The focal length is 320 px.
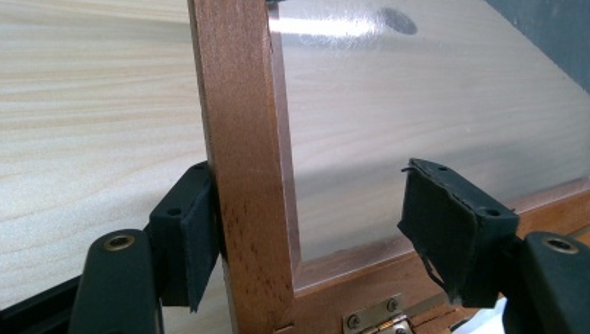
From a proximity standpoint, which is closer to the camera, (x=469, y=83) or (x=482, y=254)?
(x=482, y=254)

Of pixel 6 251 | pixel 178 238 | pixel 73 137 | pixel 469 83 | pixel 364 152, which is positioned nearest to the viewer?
pixel 178 238

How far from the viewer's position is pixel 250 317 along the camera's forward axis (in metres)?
0.080

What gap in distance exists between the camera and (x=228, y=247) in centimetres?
7.8

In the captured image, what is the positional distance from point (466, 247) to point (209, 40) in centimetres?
7.6

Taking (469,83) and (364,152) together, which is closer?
(364,152)

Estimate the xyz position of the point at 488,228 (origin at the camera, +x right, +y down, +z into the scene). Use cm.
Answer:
(4.2, 1.3, 6.9)

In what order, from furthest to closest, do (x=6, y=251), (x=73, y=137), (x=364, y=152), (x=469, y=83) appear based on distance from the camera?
(x=469, y=83) > (x=364, y=152) > (x=73, y=137) > (x=6, y=251)

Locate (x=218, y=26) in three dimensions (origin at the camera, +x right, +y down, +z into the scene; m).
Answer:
(-0.018, -0.033, 0.073)

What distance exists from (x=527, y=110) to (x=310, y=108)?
0.262 metres

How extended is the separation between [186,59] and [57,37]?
74 millimetres

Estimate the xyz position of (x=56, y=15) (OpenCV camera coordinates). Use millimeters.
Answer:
(-152, -97, 198)

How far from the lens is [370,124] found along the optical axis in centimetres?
23.7

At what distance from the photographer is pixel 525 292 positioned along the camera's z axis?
0.062 metres

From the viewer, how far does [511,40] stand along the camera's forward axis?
44.3cm

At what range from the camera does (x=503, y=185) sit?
0.249m

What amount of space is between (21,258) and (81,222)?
0.076ft

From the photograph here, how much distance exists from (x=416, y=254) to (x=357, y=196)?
0.098 m

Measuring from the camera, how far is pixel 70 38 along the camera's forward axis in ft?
0.627

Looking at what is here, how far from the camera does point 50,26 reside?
191mm

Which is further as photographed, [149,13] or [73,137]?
[149,13]

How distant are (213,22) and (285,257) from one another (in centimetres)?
6.0

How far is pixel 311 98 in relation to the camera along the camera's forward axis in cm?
23.2
